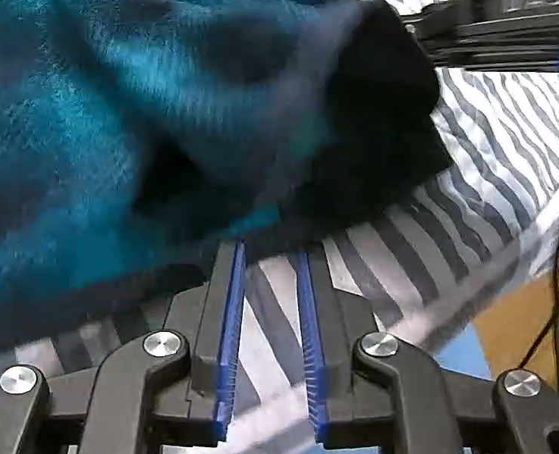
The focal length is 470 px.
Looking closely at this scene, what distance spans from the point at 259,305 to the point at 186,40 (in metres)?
0.093

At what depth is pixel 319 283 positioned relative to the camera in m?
0.103

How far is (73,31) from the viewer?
0.453 ft

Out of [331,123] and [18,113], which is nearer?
[18,113]

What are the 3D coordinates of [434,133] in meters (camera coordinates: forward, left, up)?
(0.197, -0.070, 0.040)

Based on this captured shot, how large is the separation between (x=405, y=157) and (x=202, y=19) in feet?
0.326

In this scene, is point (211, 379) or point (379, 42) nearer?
point (211, 379)

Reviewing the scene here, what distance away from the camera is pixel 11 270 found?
0.112 m

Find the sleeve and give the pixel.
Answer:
[371, 80]

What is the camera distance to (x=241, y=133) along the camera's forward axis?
143 mm

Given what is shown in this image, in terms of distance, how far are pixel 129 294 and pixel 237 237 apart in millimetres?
40

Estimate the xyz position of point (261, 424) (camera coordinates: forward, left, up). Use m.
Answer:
(0.142, 0.006, -0.065)

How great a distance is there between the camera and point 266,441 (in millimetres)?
141

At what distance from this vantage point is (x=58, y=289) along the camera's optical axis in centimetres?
11.8

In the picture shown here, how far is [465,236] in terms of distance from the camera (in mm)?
205

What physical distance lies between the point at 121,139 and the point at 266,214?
5.5 cm

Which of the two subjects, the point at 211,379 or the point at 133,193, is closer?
the point at 211,379

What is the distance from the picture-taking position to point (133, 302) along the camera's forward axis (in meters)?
0.130
